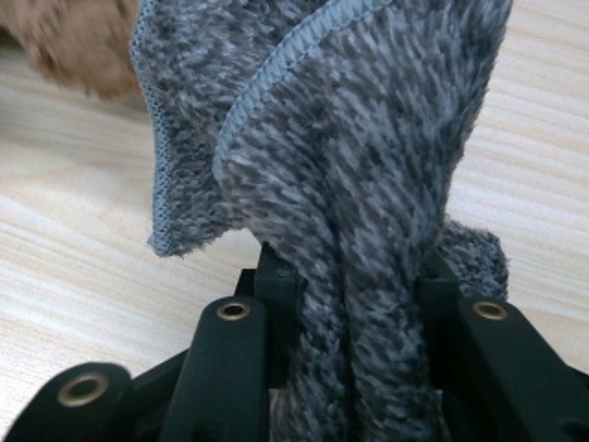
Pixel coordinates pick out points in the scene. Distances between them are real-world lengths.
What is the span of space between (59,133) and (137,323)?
0.344 ft

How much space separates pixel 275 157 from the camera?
3.10 inches

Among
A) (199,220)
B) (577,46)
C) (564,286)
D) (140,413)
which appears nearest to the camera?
(140,413)

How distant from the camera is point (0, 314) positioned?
0.172 meters

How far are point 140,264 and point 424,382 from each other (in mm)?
140

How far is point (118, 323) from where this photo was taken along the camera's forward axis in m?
0.171

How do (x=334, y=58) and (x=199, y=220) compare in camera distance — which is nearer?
(x=334, y=58)

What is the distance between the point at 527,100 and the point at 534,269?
93mm

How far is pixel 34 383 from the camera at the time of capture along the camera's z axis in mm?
163

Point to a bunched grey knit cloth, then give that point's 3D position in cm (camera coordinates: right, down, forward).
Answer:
(348, 157), at (1.0, -1.2, 7.2)

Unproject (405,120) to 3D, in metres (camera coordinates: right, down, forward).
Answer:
(0.020, -0.018, 0.071)

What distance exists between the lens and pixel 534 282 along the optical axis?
17.8 cm

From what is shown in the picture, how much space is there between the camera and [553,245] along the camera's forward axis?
18.3 cm

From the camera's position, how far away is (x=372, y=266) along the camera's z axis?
74 millimetres

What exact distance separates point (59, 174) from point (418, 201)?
0.182 metres

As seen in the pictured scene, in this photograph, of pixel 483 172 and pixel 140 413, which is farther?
pixel 483 172

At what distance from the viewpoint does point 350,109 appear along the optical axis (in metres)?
0.071

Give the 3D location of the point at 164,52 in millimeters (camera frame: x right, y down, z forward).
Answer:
(-28, -36, 87)
